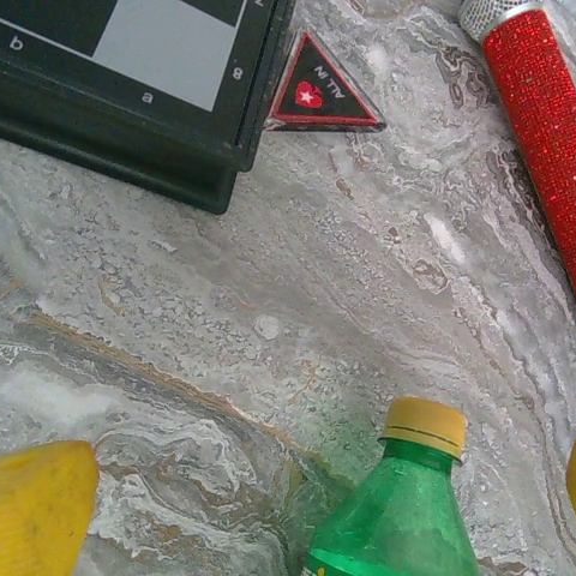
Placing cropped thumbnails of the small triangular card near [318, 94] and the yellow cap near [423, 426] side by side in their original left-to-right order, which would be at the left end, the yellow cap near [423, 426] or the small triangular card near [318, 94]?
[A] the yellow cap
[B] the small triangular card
[B] the small triangular card
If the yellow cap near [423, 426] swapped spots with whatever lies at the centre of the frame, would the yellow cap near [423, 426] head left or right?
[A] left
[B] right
[A] left
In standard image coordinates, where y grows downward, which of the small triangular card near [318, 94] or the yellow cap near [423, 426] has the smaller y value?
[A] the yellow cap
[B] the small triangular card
[B] the small triangular card
